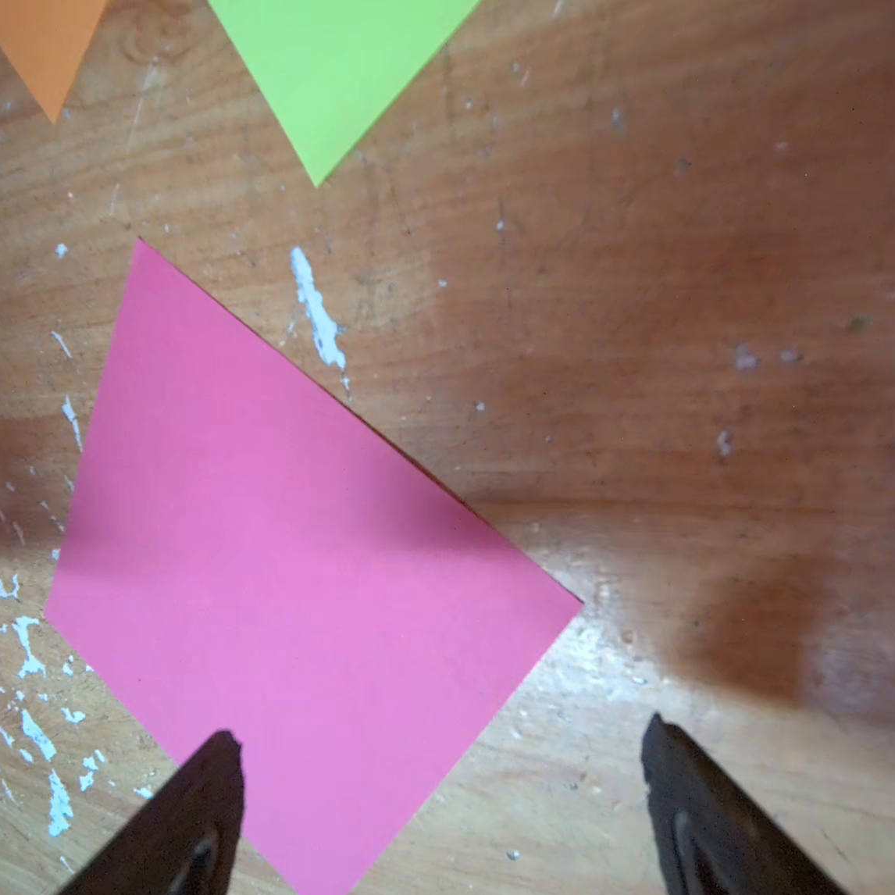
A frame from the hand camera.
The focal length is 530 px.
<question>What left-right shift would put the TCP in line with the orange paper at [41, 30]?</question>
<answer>Left: 11.0 centimeters.</answer>
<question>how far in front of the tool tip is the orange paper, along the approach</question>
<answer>~11.1 centimeters.</answer>
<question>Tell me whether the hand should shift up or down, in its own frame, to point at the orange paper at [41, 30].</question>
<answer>Up.</answer>
